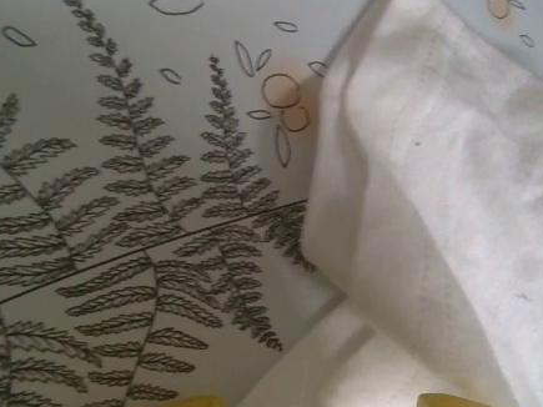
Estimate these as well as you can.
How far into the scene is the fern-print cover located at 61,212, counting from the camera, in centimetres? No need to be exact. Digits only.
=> 9
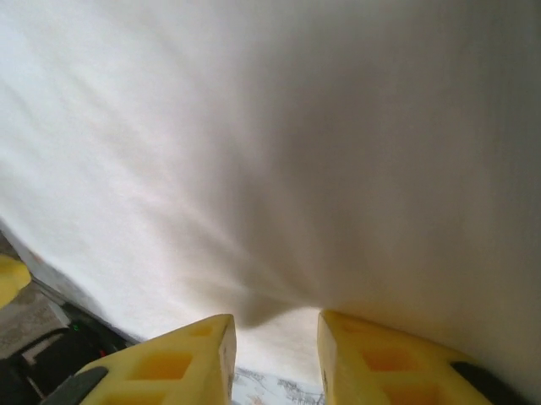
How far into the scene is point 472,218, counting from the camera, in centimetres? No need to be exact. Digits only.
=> 6
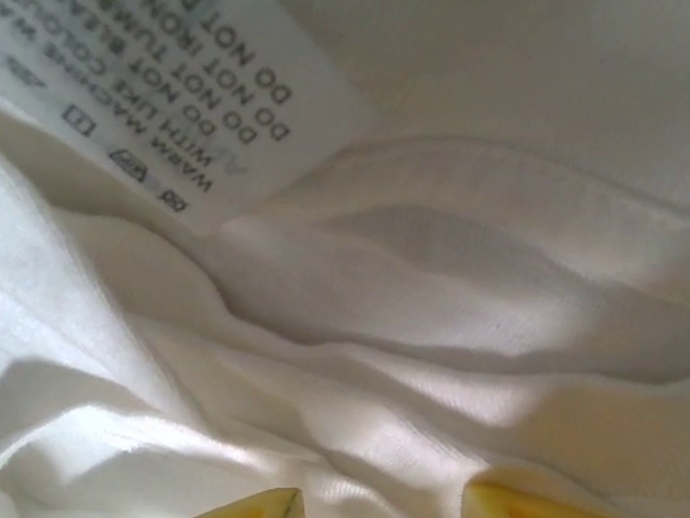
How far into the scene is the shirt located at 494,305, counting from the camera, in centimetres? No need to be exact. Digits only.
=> 7
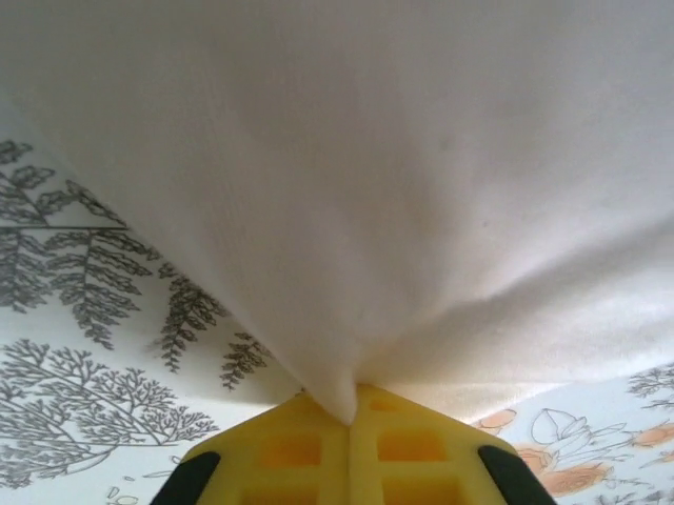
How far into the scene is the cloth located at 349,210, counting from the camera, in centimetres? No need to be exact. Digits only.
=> 6
